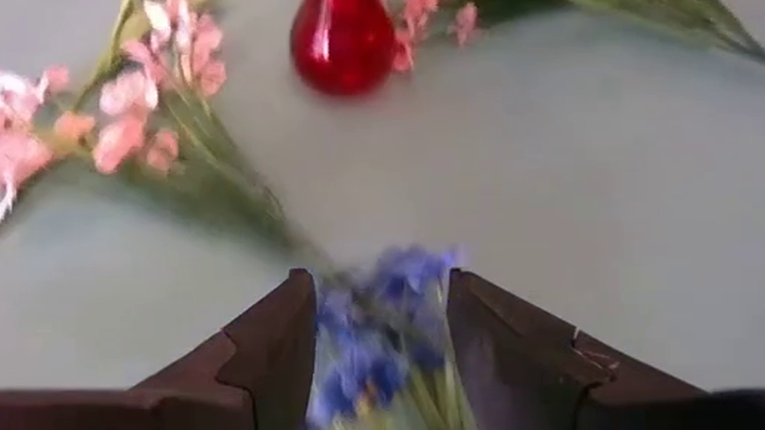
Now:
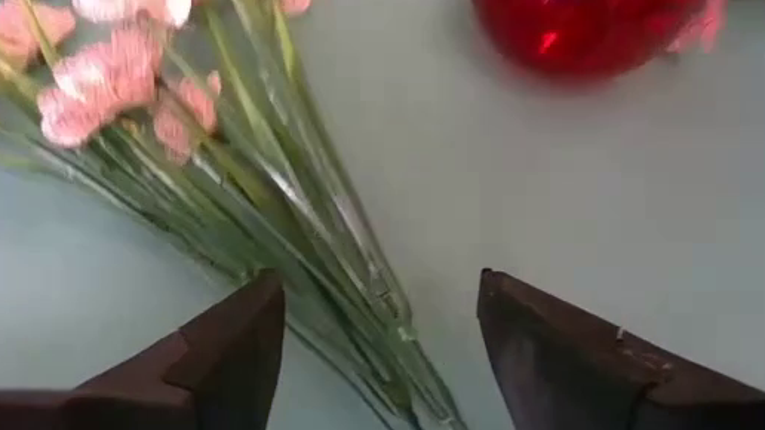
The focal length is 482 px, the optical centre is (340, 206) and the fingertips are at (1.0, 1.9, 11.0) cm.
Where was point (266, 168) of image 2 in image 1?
[209, 165]
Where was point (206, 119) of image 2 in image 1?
[173, 149]
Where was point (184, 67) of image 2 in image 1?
[161, 128]
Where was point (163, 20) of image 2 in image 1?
[146, 106]
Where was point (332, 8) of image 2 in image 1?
[231, 87]
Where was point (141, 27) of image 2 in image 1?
[135, 112]
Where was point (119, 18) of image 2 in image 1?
[123, 109]
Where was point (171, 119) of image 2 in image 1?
[155, 153]
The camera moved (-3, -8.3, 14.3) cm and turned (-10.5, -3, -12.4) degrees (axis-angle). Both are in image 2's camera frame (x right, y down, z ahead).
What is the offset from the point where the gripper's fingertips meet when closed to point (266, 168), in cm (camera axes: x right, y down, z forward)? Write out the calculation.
Same point in image 1: (209, 165)
Lens distortion: small
Without the rotation = (209, 165) rotated by (10.5, 3, 12.4) degrees = (253, 50)
Disparity in y = 50 - 168 = -118 px
Pixels from centre = 50 - 206 = -156 px
Depth = (focal length * move down - pixels from centre * move ahead) / disparity = (482 * (-8.3) - (-156) * 14.3) / (-118) = (-4000.6 - (-2230.8)) / (-118) = -1769.8 / (-118) = 15.0 cm
Right of the camera = (x - centre x) * depth / focal length = (266 - 340) * 15.0 / 482 = -2.3 cm
Down from the camera = (y - centre y) * depth / focal length = (168 - 206) * 15.0 / 482 = -1.2 cm
From the fingertips = (right, down, depth) - fingertips = (-2.3, -1.2, 15.0) - (1.0, 1.9, 11.0) = (-3.3, -3.1, 4.0) cm
Would the fingertips close on that exact spot? no
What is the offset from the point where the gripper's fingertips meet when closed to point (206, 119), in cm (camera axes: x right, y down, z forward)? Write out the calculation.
Same point in image 1: (173, 149)
Lens distortion: small
Without the rotation = (173, 149) rotated by (10.5, 3, 12.4) degrees = (220, 25)
Disparity in y = 25 - 119 = -94 px
Pixels from centre = 25 - 206 = -181 px
Depth = (focal length * move down - pixels from centre * move ahead) / disparity = (482 * (-8.3) - (-181) * 14.3) / (-94) = (-4000.6 - (-2588.3)) / (-94) = -1412.3 / (-94) = 15.0 cm
Right of the camera = (x - centre x) * depth / focal length = (206 - 340) * 15.0 / 482 = -4.2 cm
Down from the camera = (y - centre y) * depth / focal length = (119 - 206) * 15.0 / 482 = -2.7 cm
From the fingertips = (right, down, depth) - fingertips = (-4.2, -2.7, 15.0) - (1.0, 1.9, 11.0) = (-5.2, -4.6, 4.0) cm
Would the fingertips close on that exact spot? no
